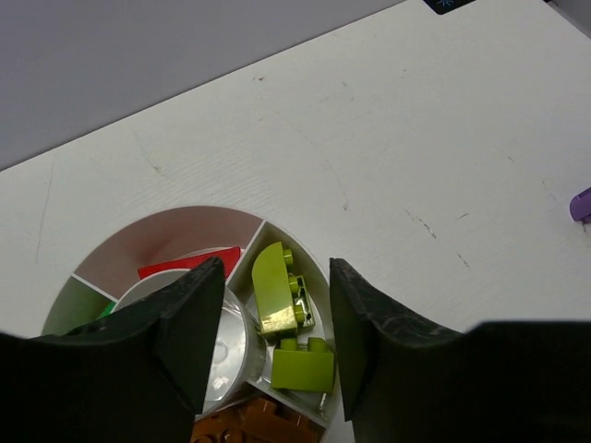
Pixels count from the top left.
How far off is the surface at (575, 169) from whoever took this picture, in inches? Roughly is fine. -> 12
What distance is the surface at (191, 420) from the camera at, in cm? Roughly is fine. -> 10
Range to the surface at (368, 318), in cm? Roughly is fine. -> 8
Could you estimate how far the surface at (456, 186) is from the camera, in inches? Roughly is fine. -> 12
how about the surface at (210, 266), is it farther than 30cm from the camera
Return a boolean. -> false
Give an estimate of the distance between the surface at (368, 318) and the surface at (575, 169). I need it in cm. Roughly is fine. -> 33
